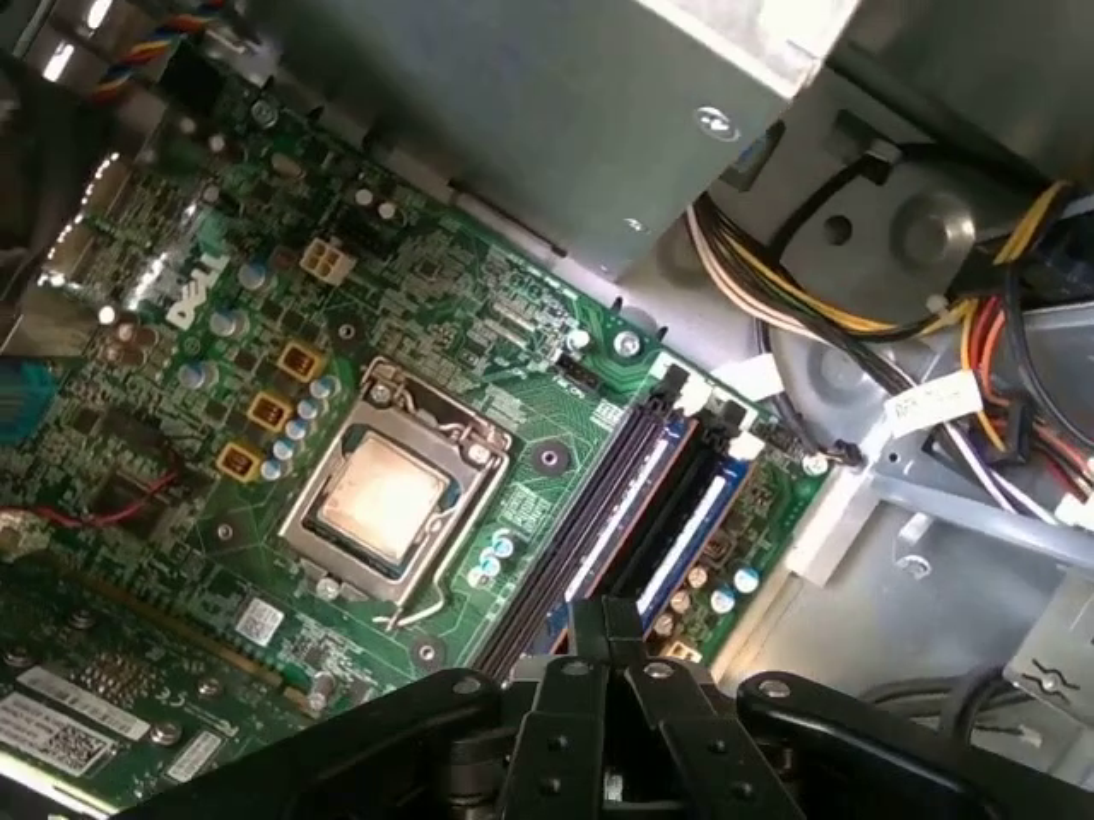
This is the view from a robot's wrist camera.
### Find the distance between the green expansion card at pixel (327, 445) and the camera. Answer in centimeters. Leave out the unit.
21.0

